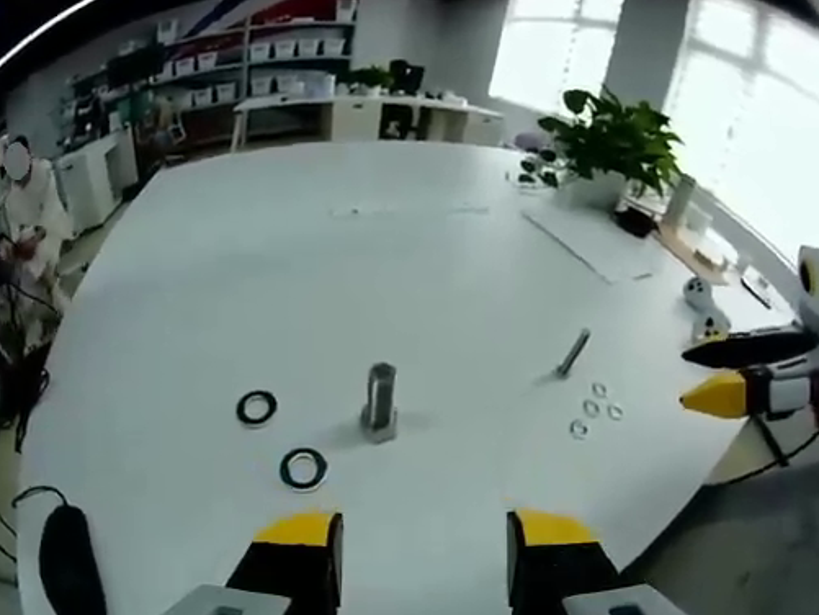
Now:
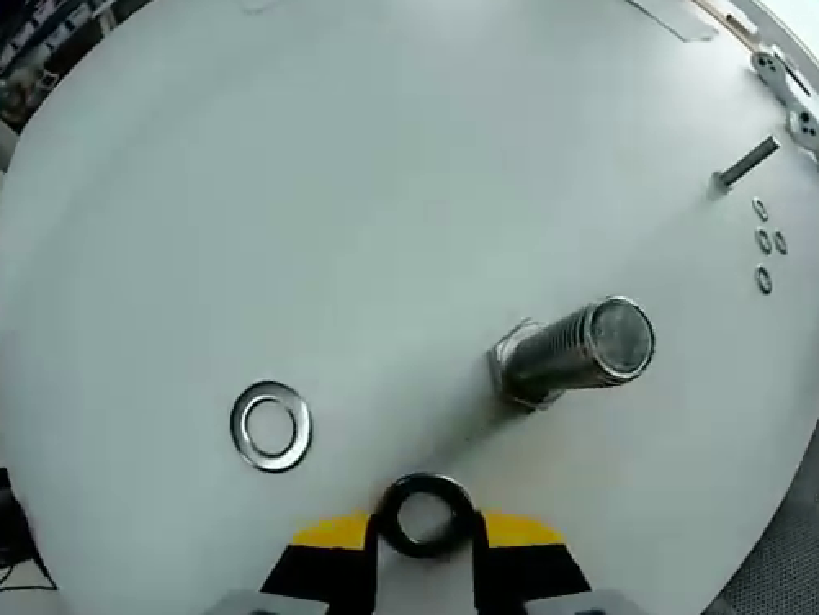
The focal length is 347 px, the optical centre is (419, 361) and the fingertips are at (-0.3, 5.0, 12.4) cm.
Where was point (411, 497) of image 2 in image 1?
[300, 455]
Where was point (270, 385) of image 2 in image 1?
[266, 393]
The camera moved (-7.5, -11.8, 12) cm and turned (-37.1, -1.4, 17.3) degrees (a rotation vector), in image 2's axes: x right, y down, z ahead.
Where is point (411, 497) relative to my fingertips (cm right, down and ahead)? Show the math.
Match in image 1: (300, 455)
Lens distortion: small
With the camera's turn undone = (300, 455) rotated by (37.1, 1.4, -17.3) degrees = (307, 257)
Disparity in y = 257 − 497 = -240 px
Pixels from centre = 257 − 361 = -104 px
Depth = (focal length × move down − pixels from centre × move ahead) ÷ disparity = (347 × (-11.8) − (-104) × 12) ÷ (-240) = (-4094.6 − (-1248)) ÷ (-240) = -2846.6 ÷ (-240) = 11.9 cm
Right of the camera ≈ -0.3 cm
Down from the camera ≈ 4.9 cm
Offset = (right, down, depth) − fingertips = (-0.3, 4.9, 11.9) − (-0.3, 5.0, 12.4) = (0.0, -0.1, -0.5) cm
Would closing now pinch that exact spot? yes
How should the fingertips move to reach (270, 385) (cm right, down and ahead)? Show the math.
Match in image 1: (266, 393)
Lens distortion: small
With the camera's turn undone = (266, 393) rotated by (37.1, 1.4, -17.3) degrees = (240, 204)
Disparity in y = 204 − 385 = -181 px
Pixels from centre = 204 − 361 = -157 px
Depth = (focal length × move down − pixels from centre × move ahead) ÷ disparity = (347 × (-11.8) − (-157) × 12) ÷ (-181) = (-4094.6 − (-1884)) ÷ (-181) = -2210.6 ÷ (-181) = 12.2 cm
Right of the camera ≈ -5.6 cm
Down from the camera ≈ 0.9 cm
Offset = (right, down, depth) − fingertips = (-5.6, 0.9, 12.2) − (-0.3, 5.0, 12.4) = (-5.3, -4.1, -0.2) cm
Would closing now pinch that exact spot? no
